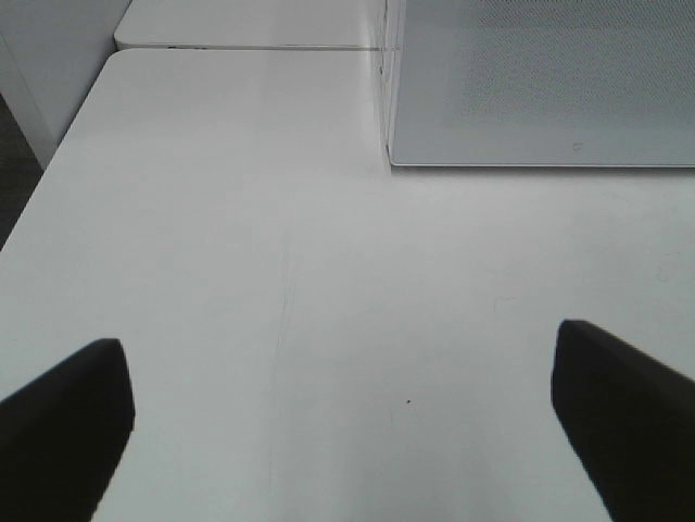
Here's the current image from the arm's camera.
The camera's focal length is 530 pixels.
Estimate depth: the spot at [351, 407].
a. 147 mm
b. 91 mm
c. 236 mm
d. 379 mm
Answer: d
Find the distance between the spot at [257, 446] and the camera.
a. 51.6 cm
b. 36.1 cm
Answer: b
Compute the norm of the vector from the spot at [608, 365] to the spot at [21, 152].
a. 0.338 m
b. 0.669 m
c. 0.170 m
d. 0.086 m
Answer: b
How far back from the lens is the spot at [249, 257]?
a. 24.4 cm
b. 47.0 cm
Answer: b
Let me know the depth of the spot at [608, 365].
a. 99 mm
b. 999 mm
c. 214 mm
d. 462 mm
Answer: a
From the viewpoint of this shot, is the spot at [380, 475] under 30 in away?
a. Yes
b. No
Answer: a
